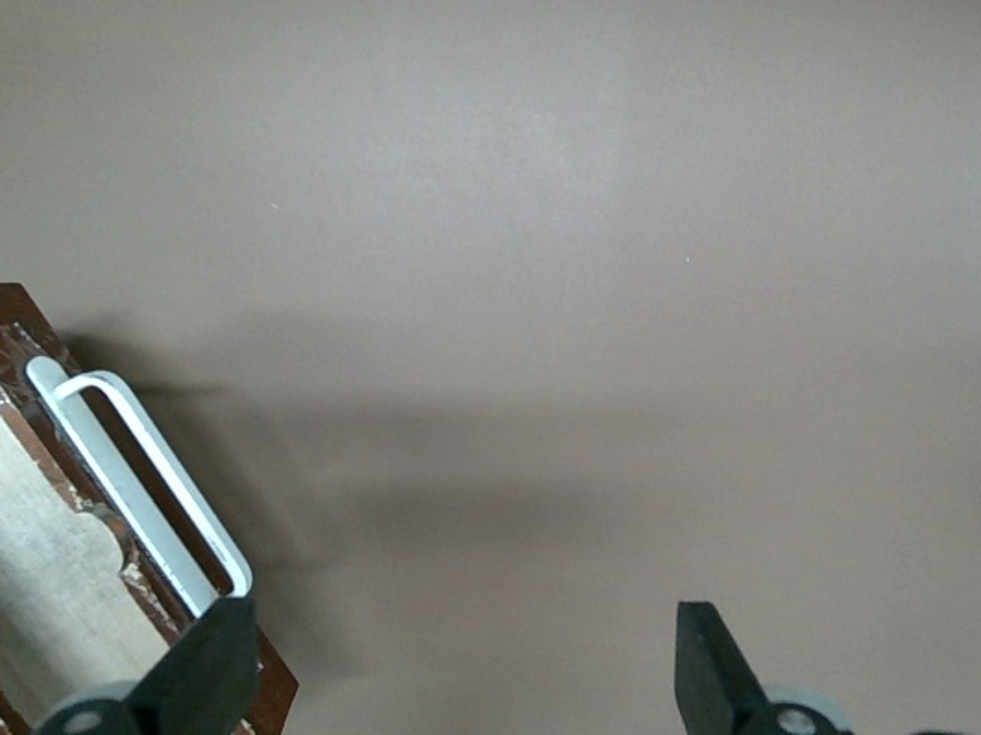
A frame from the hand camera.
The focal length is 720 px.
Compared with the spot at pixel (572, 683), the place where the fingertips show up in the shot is higher.
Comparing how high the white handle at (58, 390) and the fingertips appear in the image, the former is higher.
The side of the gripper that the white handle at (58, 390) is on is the left.
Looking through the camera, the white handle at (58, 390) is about 41.3cm away.
